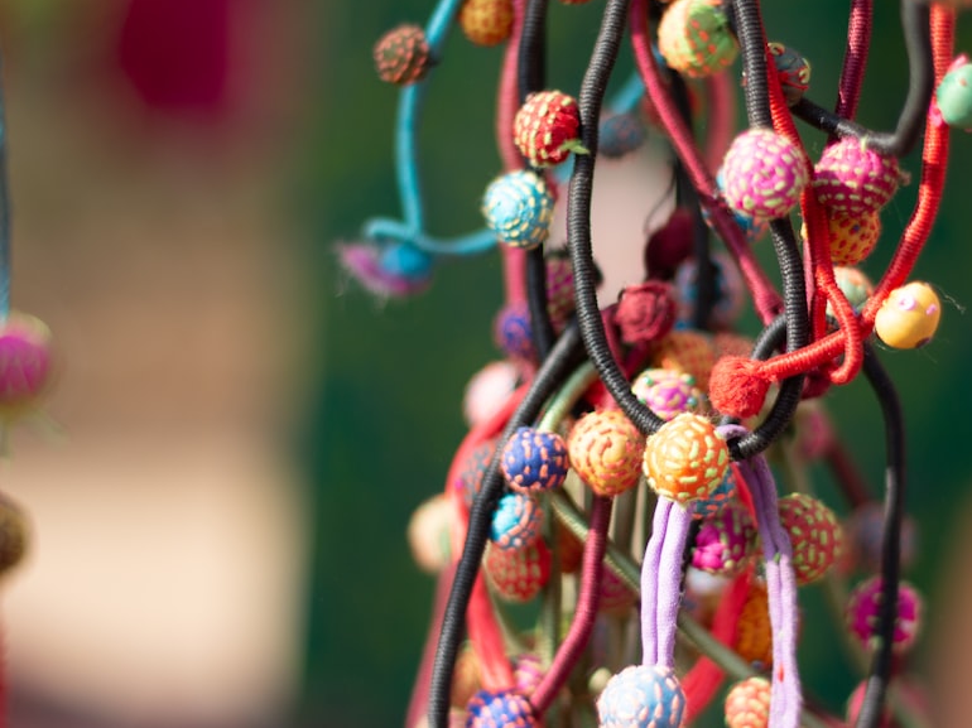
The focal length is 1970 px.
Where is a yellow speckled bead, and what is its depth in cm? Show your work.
Position in the image: (686, 458)
Edges: (669, 497), (702, 416)
Size in the image = √((702 - 669)² + (497 - 416)²) = 87 px
Physical size ≈ 1.4 cm
Distance = focal length · physical size / size in the image = 1970 · 1.4 / 87 = 31.7 cm
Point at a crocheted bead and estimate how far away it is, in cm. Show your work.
Position in the image: (856, 178)
Edges: (812, 177), (908, 179)
Size in the image = √((908 - 812)² + (179 - 177)²) = 96 px
Physical size ≈ 1.6 cm
Distance = focal length · physical size / size in the image = 1970 · 1.6 / 96 = 32.8 cm
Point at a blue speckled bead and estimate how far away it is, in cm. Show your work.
Position in the image: (519, 208)
Edges: (510, 173), (528, 247)
Size in the image = √((528 - 510)² + (247 - 173)²) = 76 px
Physical size ≈ 1.4 cm
Distance = focal length · physical size / size in the image = 1970 · 1.4 / 76 = 36.3 cm
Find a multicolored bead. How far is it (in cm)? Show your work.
Position in the image: (764, 174)
Edges: (761, 129), (766, 218)
Size in the image = √((766 - 761)² + (218 - 129)²) = 89 px
Physical size ≈ 1.5 cm
Distance = focal length · physical size / size in the image = 1970 · 1.5 / 89 = 33.2 cm
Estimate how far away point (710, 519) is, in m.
0.35
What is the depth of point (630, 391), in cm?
34.7
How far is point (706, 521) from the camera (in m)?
0.35
